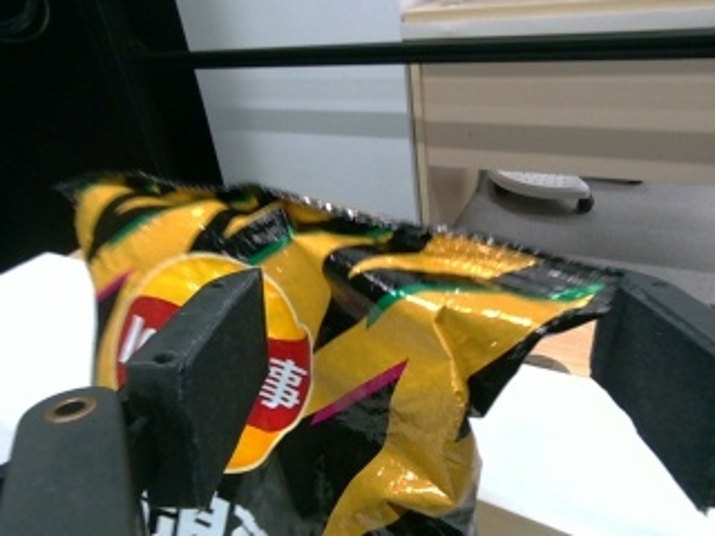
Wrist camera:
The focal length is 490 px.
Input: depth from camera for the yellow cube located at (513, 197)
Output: I can't tell, because I don't see any yellow cube.
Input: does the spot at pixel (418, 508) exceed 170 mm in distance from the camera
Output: no
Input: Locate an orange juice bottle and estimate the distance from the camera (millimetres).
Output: No orange juice bottle in view, so I can't say.
